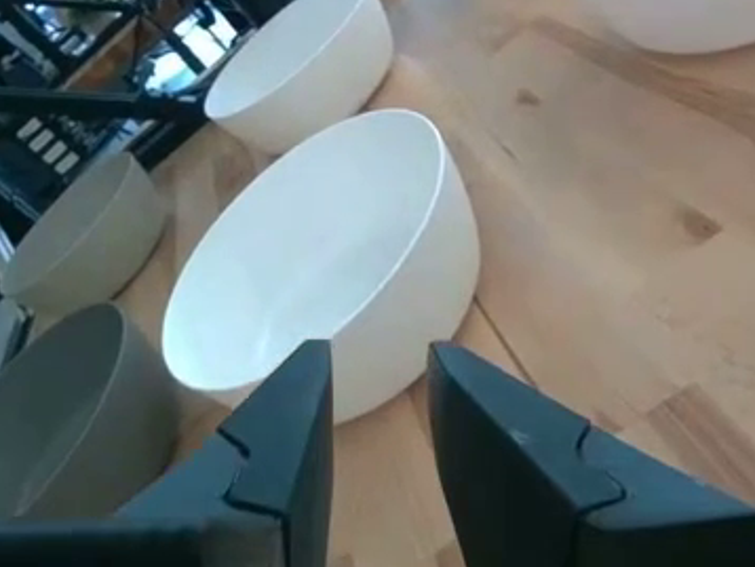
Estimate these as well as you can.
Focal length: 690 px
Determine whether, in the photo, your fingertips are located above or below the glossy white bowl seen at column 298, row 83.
below
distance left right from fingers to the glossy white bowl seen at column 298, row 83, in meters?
left 0.034 meters
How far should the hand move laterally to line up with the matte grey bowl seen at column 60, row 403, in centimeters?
left 18.5 centimeters
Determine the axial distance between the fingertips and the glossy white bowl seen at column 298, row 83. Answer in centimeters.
38.1 centimeters
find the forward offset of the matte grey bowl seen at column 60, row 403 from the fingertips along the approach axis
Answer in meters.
0.280 meters
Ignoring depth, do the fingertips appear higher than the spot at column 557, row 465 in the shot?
yes
